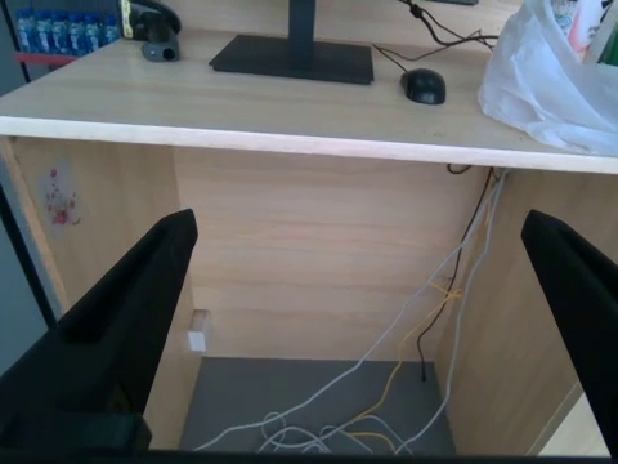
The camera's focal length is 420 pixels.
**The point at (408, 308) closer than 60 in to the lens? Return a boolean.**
True

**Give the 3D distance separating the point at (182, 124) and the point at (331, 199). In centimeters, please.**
59.9 cm.

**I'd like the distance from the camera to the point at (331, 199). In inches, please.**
38.8 in.

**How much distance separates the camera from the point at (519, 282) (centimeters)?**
83.7 cm.

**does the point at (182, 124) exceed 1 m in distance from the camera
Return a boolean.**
False

